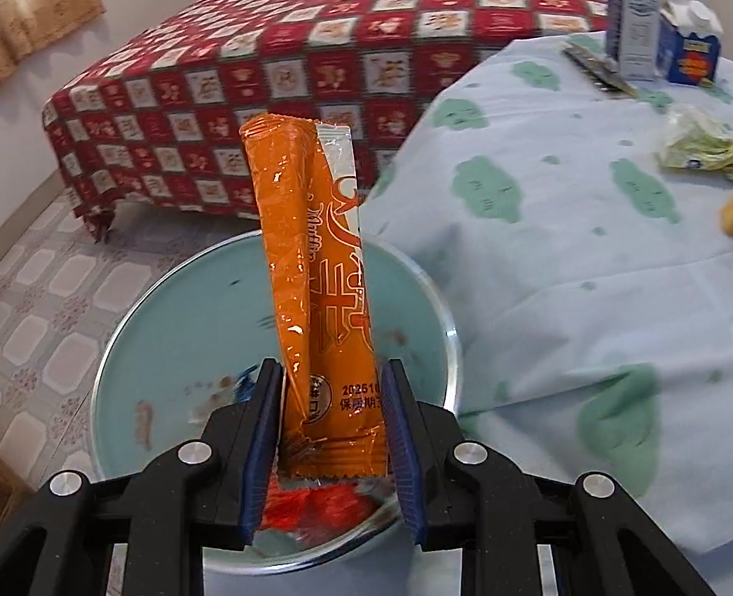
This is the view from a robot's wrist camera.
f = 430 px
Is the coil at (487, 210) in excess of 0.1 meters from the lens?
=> I can't see the coil here.
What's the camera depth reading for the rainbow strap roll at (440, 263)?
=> I can't spot any rainbow strap roll.
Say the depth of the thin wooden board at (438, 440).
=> I don't see the thin wooden board anywhere in the frame.
